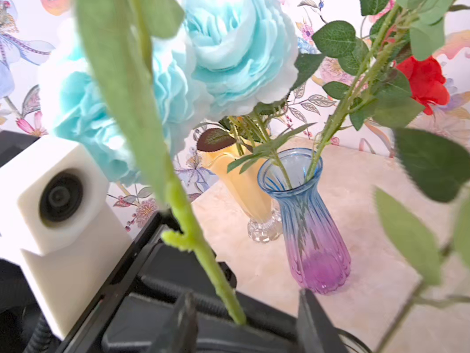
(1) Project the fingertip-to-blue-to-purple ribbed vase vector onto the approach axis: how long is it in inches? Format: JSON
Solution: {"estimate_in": 11.4}
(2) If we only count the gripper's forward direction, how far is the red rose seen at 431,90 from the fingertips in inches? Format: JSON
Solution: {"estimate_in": 10.6}
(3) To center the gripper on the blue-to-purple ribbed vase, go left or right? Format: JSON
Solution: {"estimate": "right"}
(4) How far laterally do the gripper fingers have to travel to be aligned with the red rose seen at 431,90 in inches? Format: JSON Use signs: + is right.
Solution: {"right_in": 8.3}
